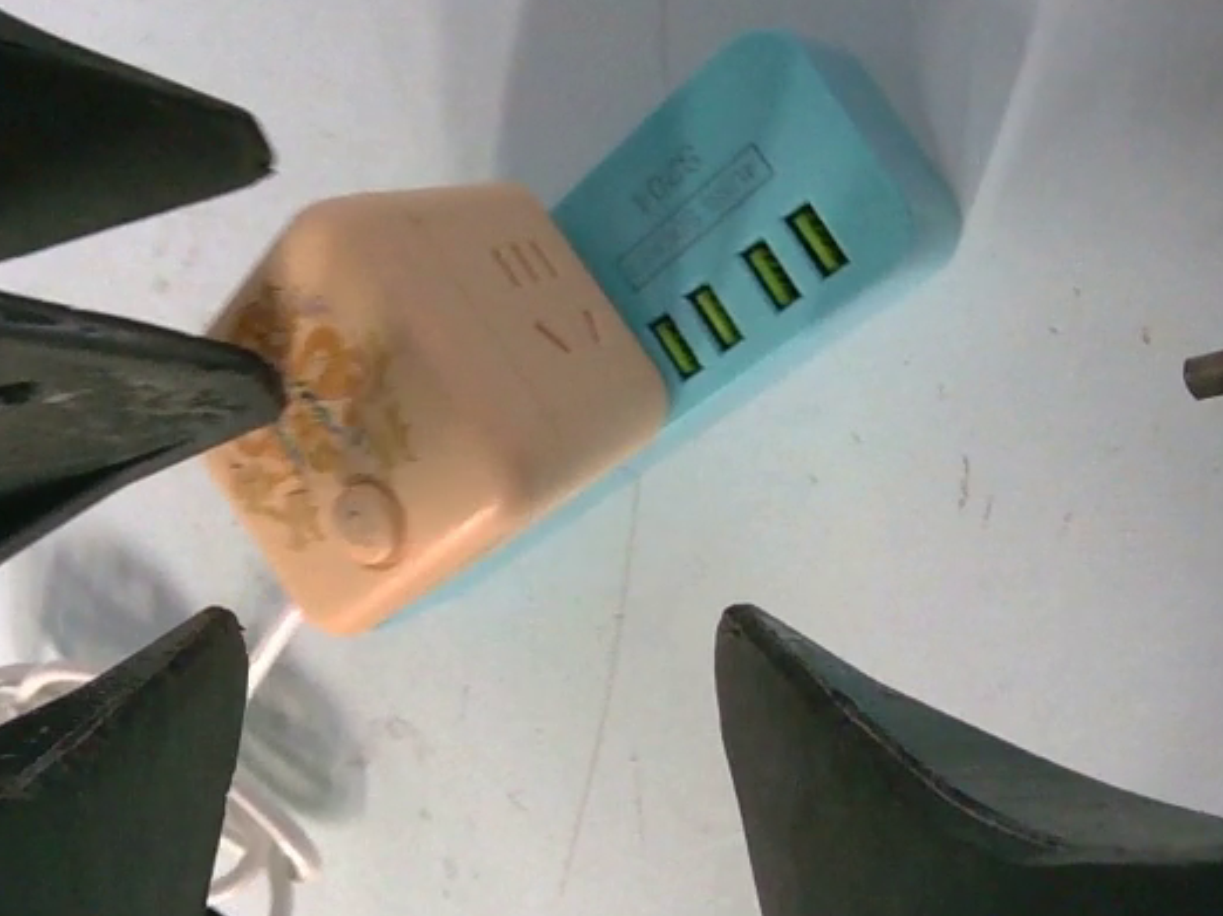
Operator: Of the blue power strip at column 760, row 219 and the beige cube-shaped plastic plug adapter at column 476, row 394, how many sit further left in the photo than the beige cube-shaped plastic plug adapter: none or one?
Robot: None
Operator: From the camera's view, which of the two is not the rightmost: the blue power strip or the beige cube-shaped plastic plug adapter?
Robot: The beige cube-shaped plastic plug adapter
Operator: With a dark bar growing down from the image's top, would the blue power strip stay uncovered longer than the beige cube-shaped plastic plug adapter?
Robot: No
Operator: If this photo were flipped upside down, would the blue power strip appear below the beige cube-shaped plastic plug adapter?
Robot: Yes
